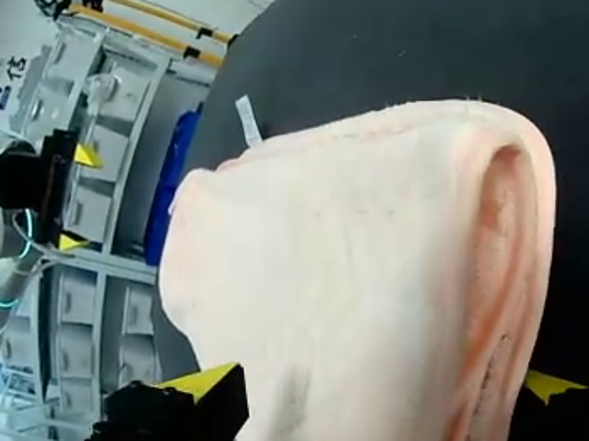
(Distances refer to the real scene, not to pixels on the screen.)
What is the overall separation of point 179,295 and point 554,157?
297 mm

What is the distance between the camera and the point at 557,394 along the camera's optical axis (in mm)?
58

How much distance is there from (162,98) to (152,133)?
0.775ft

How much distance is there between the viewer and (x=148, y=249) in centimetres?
201.8

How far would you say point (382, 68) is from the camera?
0.199 meters

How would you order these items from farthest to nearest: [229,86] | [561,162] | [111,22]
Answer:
[111,22] → [229,86] → [561,162]

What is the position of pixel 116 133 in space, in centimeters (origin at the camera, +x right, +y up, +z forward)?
(-107.2, 51.5, 187.6)

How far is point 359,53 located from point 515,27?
0.129 m

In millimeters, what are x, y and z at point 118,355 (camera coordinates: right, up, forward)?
(-1211, -837, 2025)

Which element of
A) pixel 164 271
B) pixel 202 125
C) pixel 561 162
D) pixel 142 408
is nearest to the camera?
pixel 142 408

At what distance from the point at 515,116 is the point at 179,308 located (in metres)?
0.291

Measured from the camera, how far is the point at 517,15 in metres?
0.116

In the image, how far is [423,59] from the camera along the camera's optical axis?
0.167 metres

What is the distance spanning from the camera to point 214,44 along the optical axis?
2039 millimetres

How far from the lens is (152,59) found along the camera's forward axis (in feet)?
6.216

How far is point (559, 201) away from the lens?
0.288 feet

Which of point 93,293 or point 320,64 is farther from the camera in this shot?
point 93,293

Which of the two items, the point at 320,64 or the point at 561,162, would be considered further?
the point at 320,64

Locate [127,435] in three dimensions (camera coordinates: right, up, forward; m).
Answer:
(-0.039, -0.043, 0.060)

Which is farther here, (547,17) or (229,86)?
(229,86)

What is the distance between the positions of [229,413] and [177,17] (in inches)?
94.53

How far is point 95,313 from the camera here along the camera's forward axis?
1932mm

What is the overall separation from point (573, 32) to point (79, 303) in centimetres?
238.8
